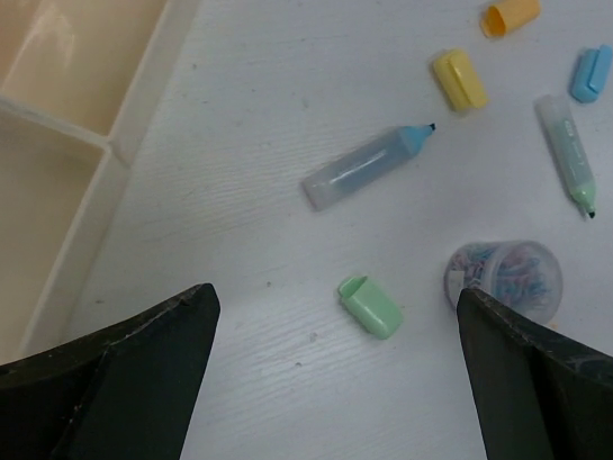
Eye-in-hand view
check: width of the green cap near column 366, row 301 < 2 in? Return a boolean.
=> true
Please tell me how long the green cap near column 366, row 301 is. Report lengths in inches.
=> 1.8
